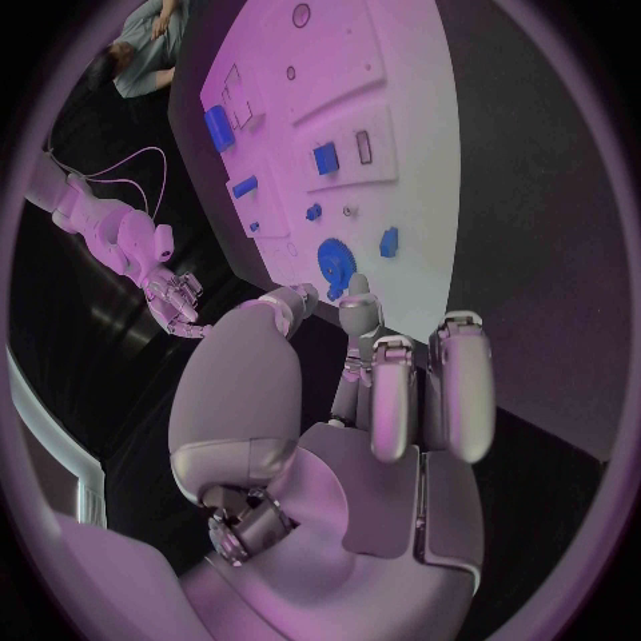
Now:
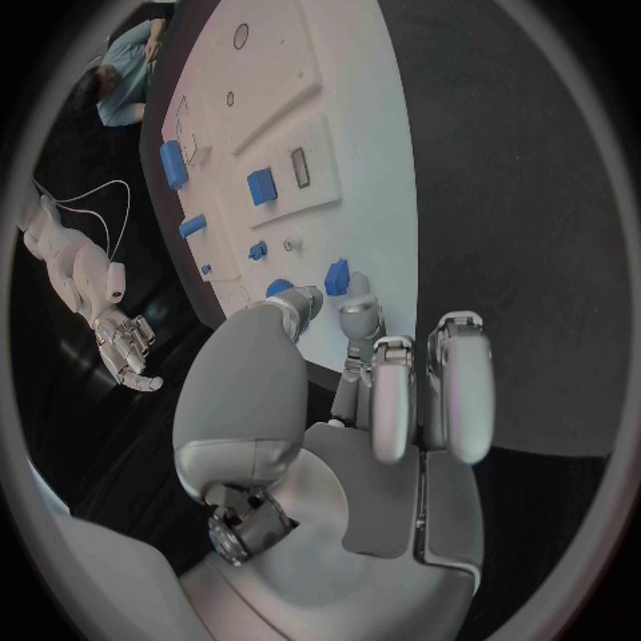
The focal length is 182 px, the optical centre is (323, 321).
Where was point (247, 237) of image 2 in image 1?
[302, 199]
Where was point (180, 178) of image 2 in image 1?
[227, 141]
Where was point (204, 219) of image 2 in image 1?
[256, 181]
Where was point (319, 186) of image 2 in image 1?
[380, 165]
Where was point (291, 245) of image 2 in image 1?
[350, 211]
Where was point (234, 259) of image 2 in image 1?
[285, 218]
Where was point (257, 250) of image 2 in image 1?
[313, 212]
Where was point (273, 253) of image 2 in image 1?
[327, 215]
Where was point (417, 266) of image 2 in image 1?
[455, 242]
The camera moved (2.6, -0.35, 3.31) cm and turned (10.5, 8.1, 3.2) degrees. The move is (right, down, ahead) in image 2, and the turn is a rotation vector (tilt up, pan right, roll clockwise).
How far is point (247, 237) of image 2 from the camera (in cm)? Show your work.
Match in image 1: (302, 199)
Lens distortion: too large to triangulate
Depth ≈ 20.7 cm
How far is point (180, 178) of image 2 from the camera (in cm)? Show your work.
Match in image 1: (227, 141)
Lens distortion: too large to triangulate
Depth ≈ 19.5 cm
